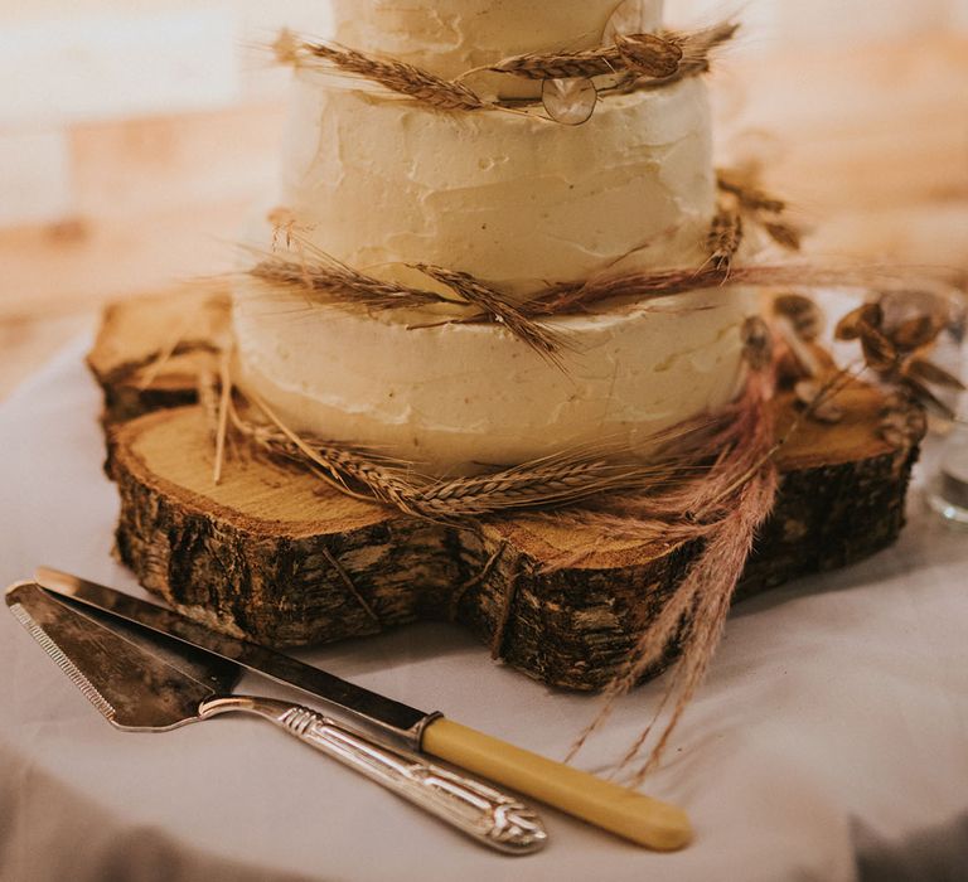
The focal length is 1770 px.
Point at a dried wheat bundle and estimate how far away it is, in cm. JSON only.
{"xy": [482, 488], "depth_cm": 89.0}
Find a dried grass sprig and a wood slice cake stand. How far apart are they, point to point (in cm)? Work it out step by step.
Dried grass sprig: at (712, 571), depth ≈ 86.7 cm
Wood slice cake stand: at (422, 566), depth ≈ 91.8 cm
Gap across the image ≈ 14.4 cm
Depth gap = 91.8 - 86.7 = 5.1 cm
Total distance = √(gap across the image² + depth gap²) = √(14.4² + 5.1²) = 15.3 cm
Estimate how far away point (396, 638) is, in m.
0.929
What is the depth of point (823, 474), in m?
0.956
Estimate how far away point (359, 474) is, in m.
0.905
